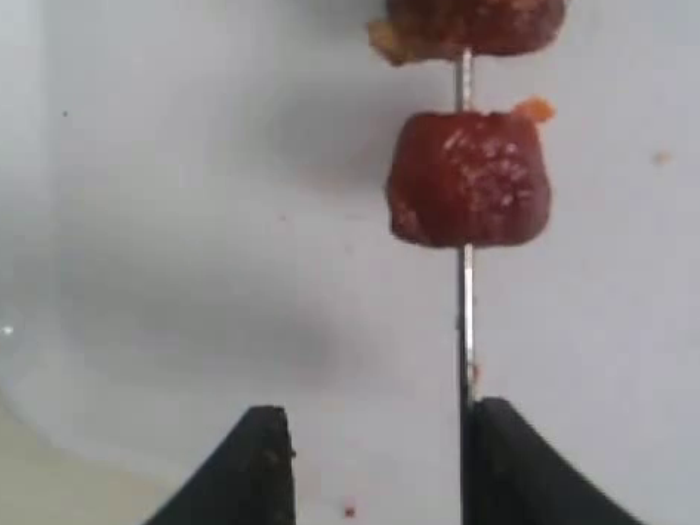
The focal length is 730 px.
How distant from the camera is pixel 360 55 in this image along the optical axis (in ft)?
0.429

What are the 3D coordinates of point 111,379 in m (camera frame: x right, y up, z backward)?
(-0.057, -0.028, -0.177)

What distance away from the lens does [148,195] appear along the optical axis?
0.513 ft

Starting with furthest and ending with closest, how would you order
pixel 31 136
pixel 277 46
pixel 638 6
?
pixel 31 136, pixel 277 46, pixel 638 6

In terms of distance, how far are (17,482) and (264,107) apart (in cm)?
13.3

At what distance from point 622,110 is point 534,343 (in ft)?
0.148

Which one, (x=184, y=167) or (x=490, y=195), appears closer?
(x=490, y=195)

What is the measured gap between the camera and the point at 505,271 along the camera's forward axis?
13.4 cm

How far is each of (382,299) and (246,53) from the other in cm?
5.4

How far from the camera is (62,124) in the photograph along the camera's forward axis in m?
0.159

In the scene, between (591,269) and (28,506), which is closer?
(591,269)

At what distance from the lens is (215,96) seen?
0.472ft

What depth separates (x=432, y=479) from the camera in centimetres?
15.3

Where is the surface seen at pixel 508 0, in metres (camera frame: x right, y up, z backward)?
(0.020, 0.033, -0.091)

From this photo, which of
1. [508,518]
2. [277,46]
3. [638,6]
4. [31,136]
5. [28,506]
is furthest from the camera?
[28,506]

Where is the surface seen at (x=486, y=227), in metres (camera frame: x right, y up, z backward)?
(0.019, 0.005, -0.100)

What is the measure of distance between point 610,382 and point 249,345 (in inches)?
2.93

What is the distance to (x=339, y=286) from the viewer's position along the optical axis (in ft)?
0.482

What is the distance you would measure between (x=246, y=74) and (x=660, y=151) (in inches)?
2.98

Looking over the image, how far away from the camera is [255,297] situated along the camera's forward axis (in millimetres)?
155

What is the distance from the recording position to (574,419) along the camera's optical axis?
0.454ft

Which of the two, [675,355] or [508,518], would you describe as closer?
[508,518]

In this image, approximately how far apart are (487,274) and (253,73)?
0.058 meters
